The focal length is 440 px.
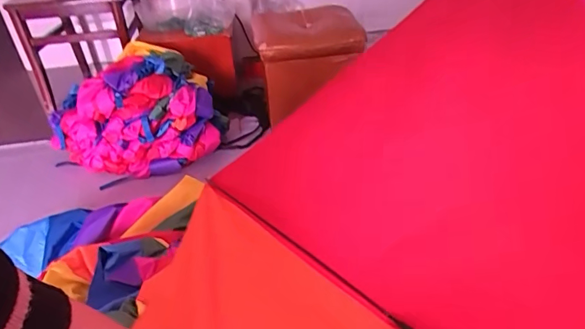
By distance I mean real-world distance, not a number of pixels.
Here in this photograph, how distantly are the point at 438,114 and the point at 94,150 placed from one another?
1.099m

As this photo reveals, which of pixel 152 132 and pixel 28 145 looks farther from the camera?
pixel 28 145

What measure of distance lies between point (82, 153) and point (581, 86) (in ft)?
4.089

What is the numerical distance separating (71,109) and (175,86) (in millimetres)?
291

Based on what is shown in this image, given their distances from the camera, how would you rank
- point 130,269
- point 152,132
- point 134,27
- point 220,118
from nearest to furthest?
point 130,269, point 152,132, point 220,118, point 134,27

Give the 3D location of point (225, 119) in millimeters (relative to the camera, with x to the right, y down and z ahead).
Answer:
(-206, -139, 1362)

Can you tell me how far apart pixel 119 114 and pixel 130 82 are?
0.307 ft

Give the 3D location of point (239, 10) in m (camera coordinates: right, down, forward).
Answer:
(-0.190, -0.556, 1.587)

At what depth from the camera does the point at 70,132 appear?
123.7cm

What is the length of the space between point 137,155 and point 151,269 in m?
0.546

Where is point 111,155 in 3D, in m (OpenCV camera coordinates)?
(-0.509, -0.026, 1.240)

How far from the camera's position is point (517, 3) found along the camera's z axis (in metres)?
0.274

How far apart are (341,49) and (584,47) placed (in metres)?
0.983

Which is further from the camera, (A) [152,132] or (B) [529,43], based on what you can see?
(A) [152,132]

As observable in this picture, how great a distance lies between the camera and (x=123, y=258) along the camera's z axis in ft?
2.548

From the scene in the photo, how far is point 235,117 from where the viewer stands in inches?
59.02

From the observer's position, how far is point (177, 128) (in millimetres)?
1236

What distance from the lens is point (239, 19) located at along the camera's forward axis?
1.614 meters

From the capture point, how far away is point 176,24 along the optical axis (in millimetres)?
1537

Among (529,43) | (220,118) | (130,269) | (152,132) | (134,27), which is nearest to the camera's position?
(529,43)

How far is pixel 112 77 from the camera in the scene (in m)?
1.223

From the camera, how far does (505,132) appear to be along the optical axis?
0.380m

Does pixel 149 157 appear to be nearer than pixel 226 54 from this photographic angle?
Yes
